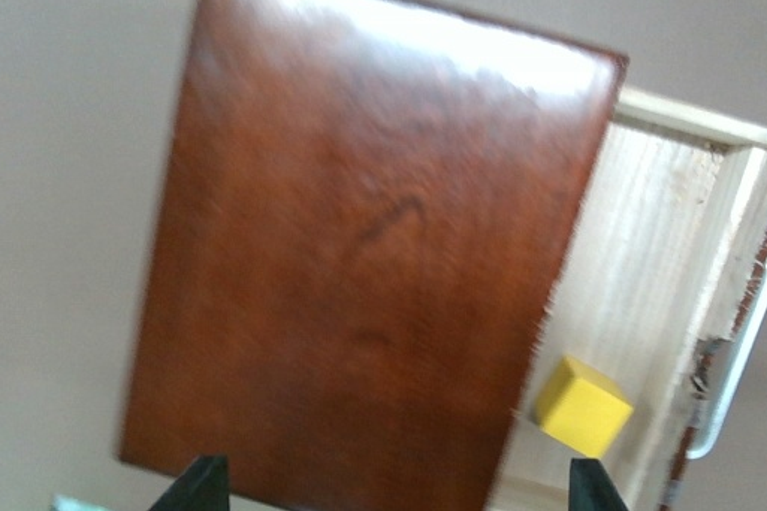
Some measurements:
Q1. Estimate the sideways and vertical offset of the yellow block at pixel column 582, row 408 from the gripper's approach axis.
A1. The gripper should go 4.5 inches right and 2.7 inches down.

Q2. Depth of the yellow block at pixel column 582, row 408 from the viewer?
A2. It's 16.1 inches away.

